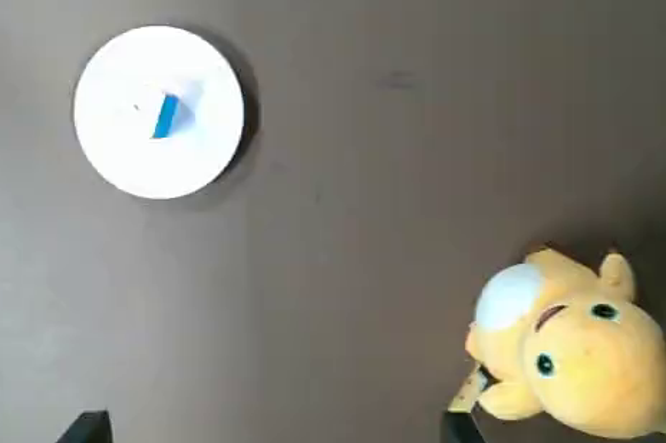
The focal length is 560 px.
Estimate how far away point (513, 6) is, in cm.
59.2
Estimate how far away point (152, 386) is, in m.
0.65
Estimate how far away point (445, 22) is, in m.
0.60
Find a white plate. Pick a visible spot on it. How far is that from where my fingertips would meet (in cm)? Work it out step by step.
Where the fingertips would meet: at (281, 414), depth ~ 15.6 cm
White plate: at (148, 63), depth ~ 60.1 cm
Ahead = object depth - fingertip depth = 60.1 - 15.6 = 44.5 cm
Right of the fingertips ~ -16.9 cm
Down from the fingertips ~ -22.5 cm
Distance = sqrt(ahead**2 + right**2 + down**2) = sqrt(44.5**2 + (-16.9)**2 + (-22.5)**2) = 52.7 cm
